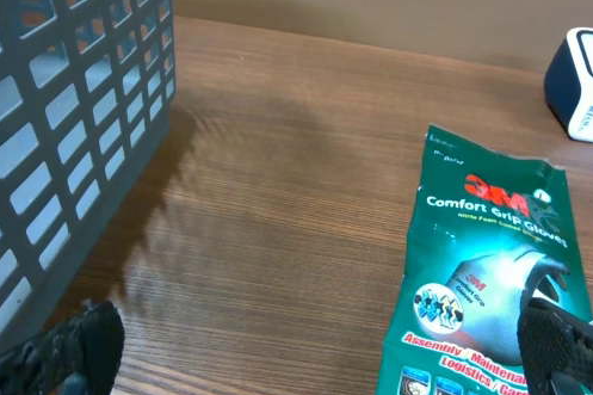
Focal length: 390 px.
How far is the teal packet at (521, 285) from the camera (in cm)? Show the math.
Physical span ≈ 13.3 cm
Edges: (405, 261), (589, 299)
Span in the image = sqrt((589 - 405)^2 + (299 - 261)^2) = 188 px
Distance from the camera = focal length * physical span / span in the image = 390 * 13.3 / 188 = 27.6 cm
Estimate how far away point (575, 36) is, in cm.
44.8
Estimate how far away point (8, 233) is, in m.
0.171
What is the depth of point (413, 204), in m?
0.340
